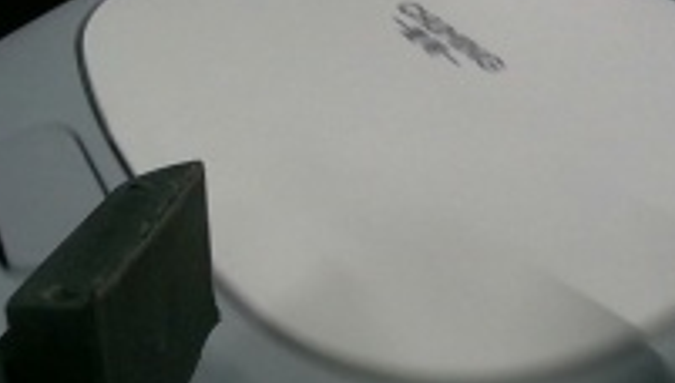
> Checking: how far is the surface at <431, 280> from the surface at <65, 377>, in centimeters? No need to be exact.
~7 centimeters.
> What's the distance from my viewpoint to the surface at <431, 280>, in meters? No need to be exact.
~0.12 meters.
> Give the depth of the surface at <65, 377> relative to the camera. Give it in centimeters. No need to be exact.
~7 centimeters.
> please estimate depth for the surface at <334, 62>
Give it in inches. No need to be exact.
~7 inches.
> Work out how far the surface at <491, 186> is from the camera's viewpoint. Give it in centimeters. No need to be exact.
~14 centimeters.
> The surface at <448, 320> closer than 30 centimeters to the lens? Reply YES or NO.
YES.
